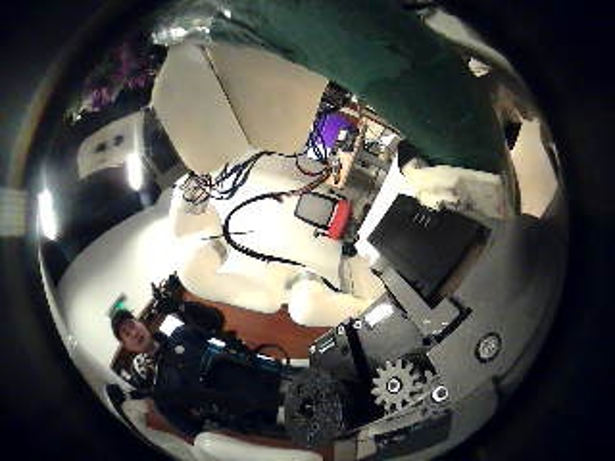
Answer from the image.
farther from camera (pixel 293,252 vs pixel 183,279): pixel 293,252
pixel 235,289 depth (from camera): 0.334 metres
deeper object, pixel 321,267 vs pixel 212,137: pixel 321,267
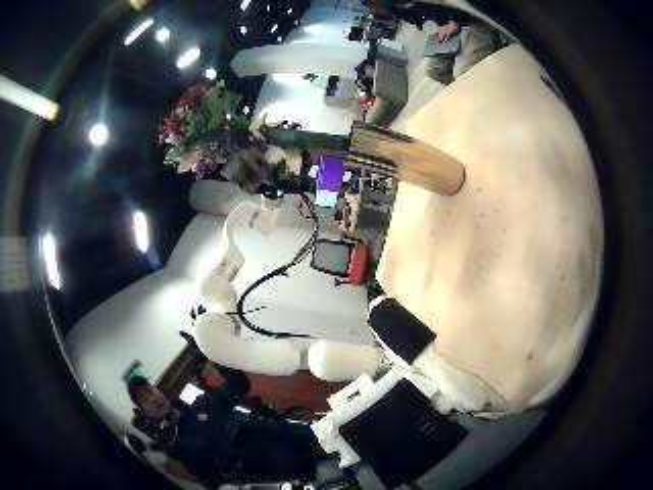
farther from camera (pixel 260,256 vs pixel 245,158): pixel 260,256
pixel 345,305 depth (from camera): 2.222 metres
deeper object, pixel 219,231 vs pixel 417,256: pixel 219,231
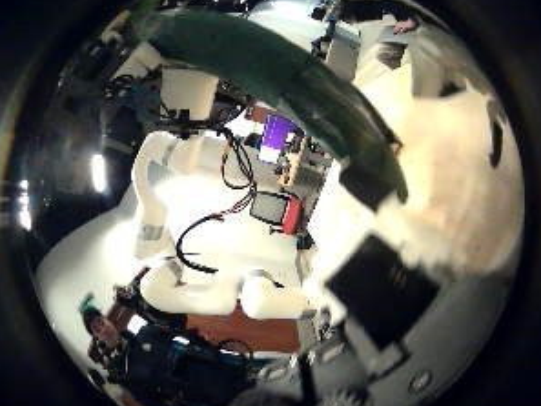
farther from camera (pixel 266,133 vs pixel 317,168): pixel 317,168
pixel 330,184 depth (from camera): 0.604 metres
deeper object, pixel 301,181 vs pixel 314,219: pixel 301,181
